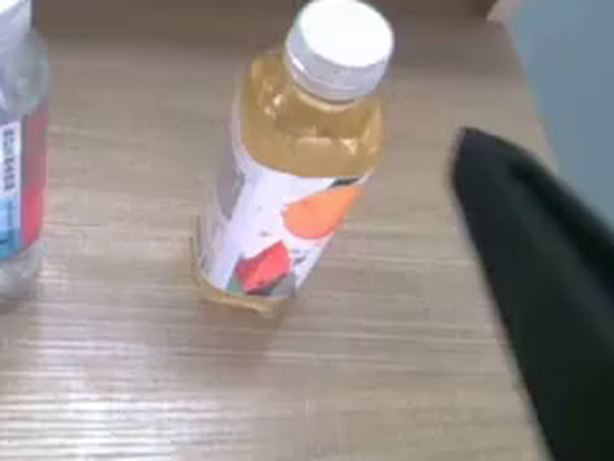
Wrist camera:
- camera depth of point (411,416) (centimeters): 46
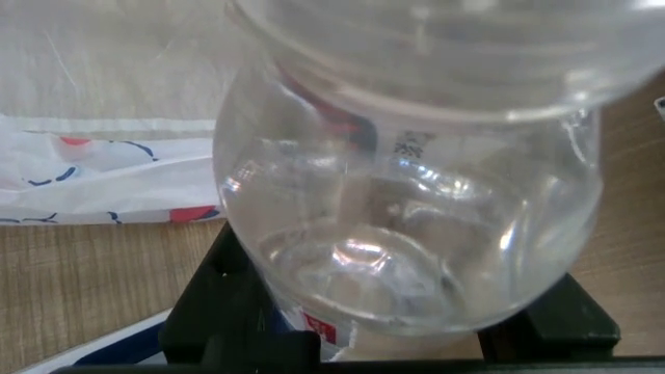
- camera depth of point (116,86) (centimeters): 23
